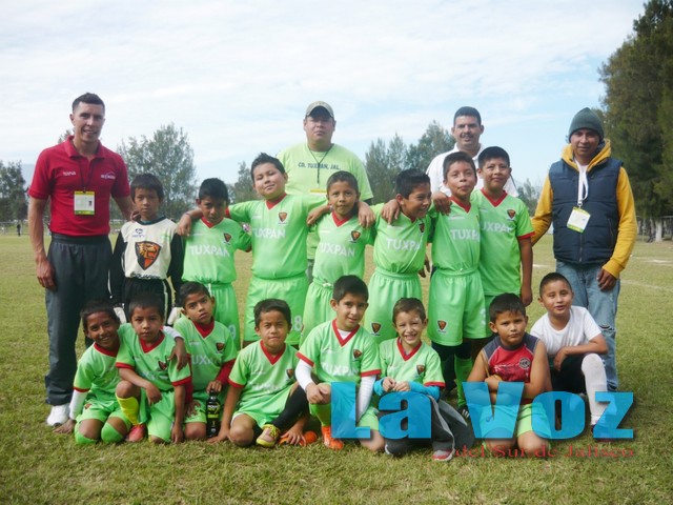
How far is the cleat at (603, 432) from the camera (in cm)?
304.0
